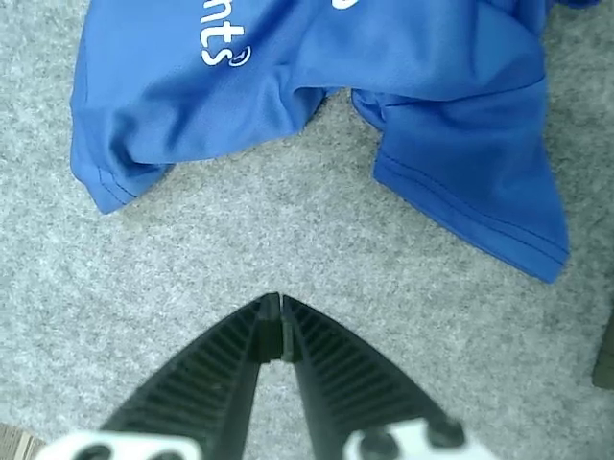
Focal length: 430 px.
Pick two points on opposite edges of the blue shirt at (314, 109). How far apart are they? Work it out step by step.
Real size ~ 20.8 cm
Edge pixels: (74, 80), (542, 137)
Size in pixels = sqrt((542 - 74)**2 + (137 - 80)**2) = 471 px
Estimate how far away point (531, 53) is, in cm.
15.8
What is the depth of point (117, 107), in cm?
18.6
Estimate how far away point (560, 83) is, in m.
0.198
